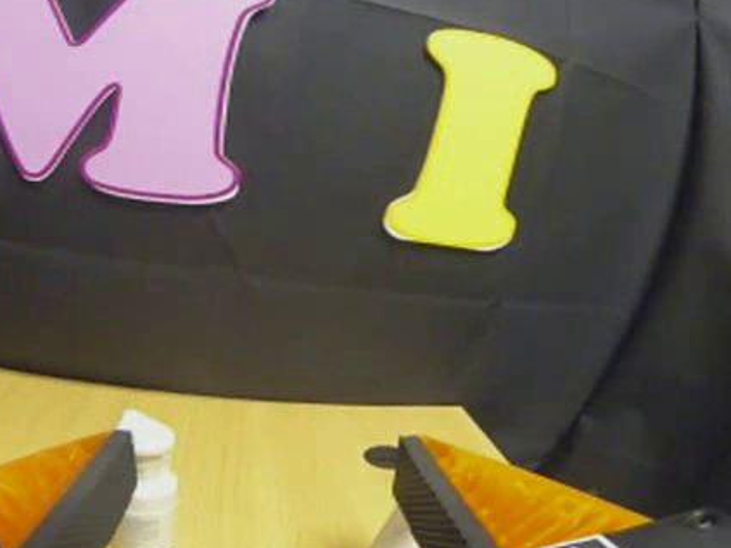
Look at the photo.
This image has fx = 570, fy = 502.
- extra camera distance the surface at (626, 351) compared to the surface at (400, 215): 20.9 cm
- distance camera to the surface at (645, 182): 71.6 cm
- the surface at (638, 130) distance to camera: 68.3 cm
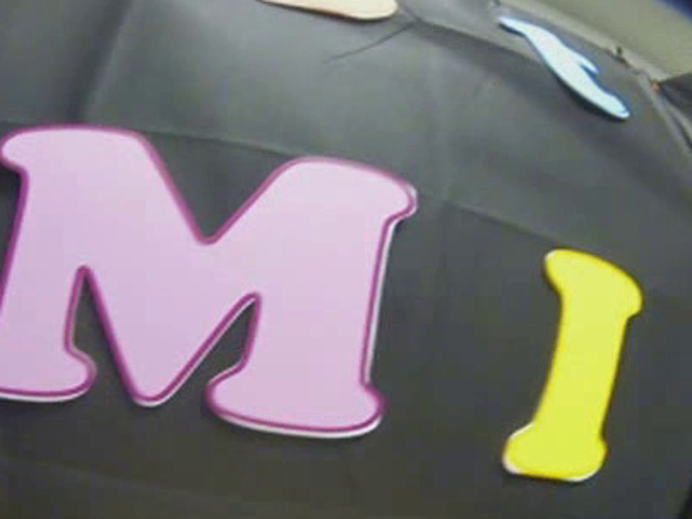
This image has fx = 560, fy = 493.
- extra camera distance the surface at (422, 189) compared to the surface at (221, 252): 9.3 cm
- distance camera to the surface at (71, 79): 44.2 cm
- the surface at (232, 125) distance to camera: 47.9 cm
